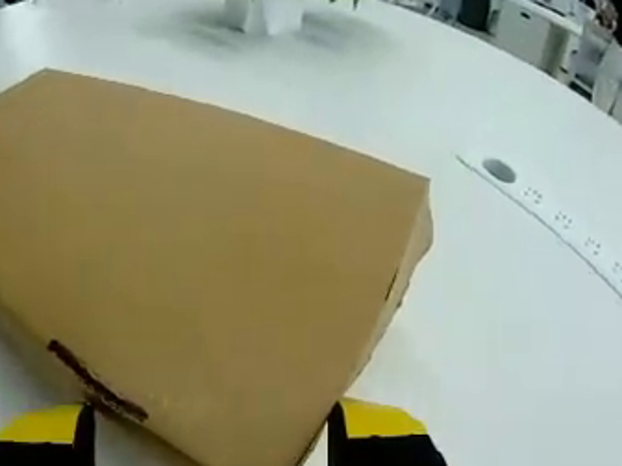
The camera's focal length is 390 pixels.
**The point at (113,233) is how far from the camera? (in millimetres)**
129 mm.

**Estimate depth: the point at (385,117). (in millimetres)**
420 mm.

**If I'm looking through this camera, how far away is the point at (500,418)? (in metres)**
0.194 m.

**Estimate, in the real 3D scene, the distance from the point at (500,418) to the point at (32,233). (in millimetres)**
260 mm.

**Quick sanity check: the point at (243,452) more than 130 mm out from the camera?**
Nope.

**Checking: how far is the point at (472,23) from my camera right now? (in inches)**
155.4 in.

